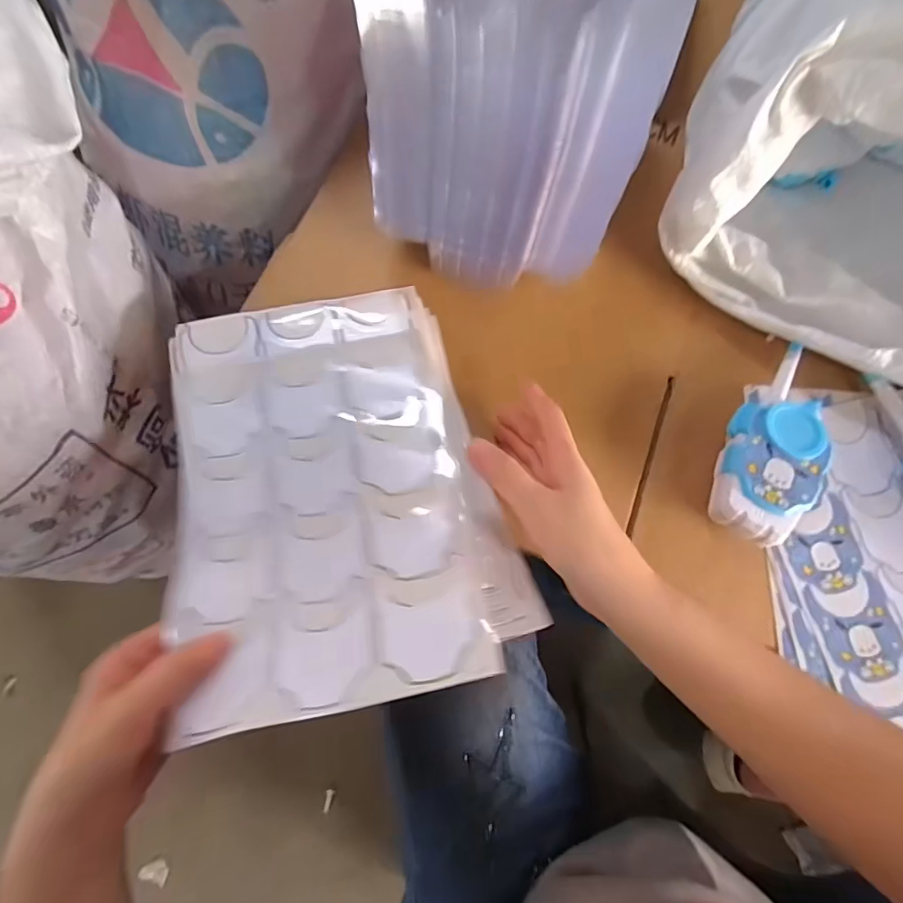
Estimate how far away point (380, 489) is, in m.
0.323
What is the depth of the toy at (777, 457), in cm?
37.0
